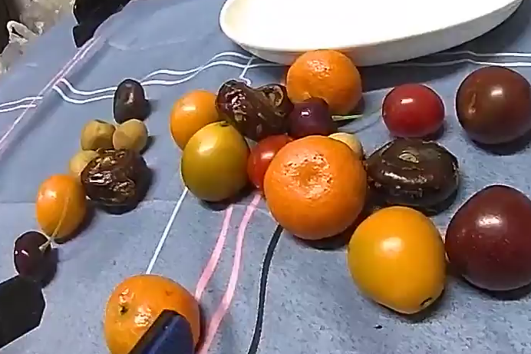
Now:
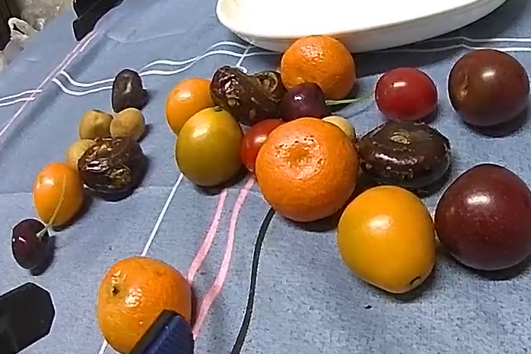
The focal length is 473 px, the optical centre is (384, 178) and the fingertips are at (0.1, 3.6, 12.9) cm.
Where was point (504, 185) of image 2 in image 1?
[514, 207]
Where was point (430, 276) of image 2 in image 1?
[440, 297]
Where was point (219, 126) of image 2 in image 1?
[226, 142]
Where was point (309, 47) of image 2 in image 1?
[316, 62]
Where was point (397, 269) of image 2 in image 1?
[408, 291]
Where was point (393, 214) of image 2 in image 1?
[404, 236]
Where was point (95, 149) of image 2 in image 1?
[98, 161]
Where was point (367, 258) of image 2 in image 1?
[377, 279]
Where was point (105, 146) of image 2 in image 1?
[108, 158]
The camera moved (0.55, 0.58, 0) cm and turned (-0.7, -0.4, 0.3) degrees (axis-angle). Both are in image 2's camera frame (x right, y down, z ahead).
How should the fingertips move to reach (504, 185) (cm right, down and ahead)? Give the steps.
Same point in image 1: (514, 207)
Lens distortion: small
Corrected for the turn = (514, 207) rotated by (0.7, 0.4, -0.3) degrees = (518, 201)
Shift in y = 201 − 185 = 16 px
Pixels from centre = 201 − 178 = 23 px
Depth = (focal length × move down − pixels from centre × move ahead) ÷ shift = (473 × 0.58 − 23 × 0) ÷ 16 = (274.34 − 0) ÷ 16 = 274.34 ÷ 16 = 17.1 cm
Right of the camera = (x − centre x) × depth ÷ focal length = (504 − 384) × 17.1 ÷ 473 = 4.3 cm
Down from the camera = (y − centre y) × depth ÷ focal length = (185 − 178) × 17.1 ÷ 473 = 0.3 cm
From the fingertips = (right, down, depth) − fingertips = (4.3, 0.3, 17.1) − (0.1, 3.6, 12.9) = (4.2, -3.3, 4.2) cm
Would closing now pinch that exact spot? no
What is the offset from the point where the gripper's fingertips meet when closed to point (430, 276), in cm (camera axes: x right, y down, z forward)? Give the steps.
Same point in image 1: (440, 297)
Lens distortion: small
Corrected for the turn = (440, 297) rotated by (0.7, 0.4, -0.3) degrees = (444, 291)
Shift in y = 291 − 276 = 15 px
Pixels from centre = 291 − 178 = 113 px
Depth = (focal length × move down − pixels from centre × move ahead) ÷ shift = (473 × 0.58 − 113 × 0) ÷ 15 = (274.34 − 0) ÷ 15 = 274.34 ÷ 15 = 18.3 cm
Right of the camera = (x − centre x) × depth ÷ focal length = (430 − 384) × 18.3 ÷ 473 = 1.8 cm
Down from the camera = (y − centre y) × depth ÷ focal length = (276 − 178) × 18.3 ÷ 473 = 3.8 cm
From the fingertips = (right, down, depth) − fingertips = (1.8, 3.8, 18.3) − (0.1, 3.6, 12.9) = (1.7, 0.2, 5.4) cm
Would closing now pinch that exact spot? no
